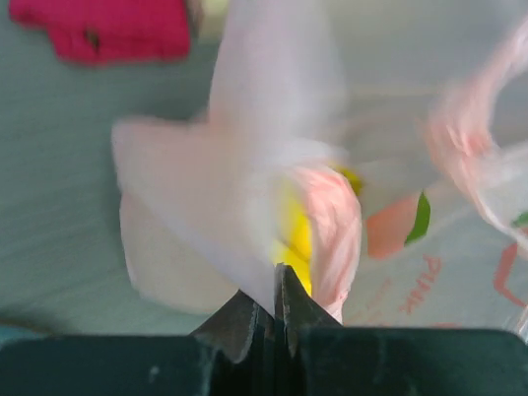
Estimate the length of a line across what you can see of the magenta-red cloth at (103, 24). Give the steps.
Actual span ≈ 16.2 cm
Edges: (23, 24), (187, 24)
Apparent span = 187 − 23 = 164 px
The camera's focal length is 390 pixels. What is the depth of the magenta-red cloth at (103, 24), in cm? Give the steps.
Depth = focal length × actual span / apparent span = 390 × 16.2 / 164 = 38.5 cm
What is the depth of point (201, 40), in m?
0.446
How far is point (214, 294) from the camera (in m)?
0.400
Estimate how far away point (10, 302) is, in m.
0.351
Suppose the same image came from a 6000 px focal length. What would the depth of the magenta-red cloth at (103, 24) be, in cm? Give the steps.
Depth = focal length × actual span / apparent span = 6000 × 16.2 / 164 = 592.7 cm
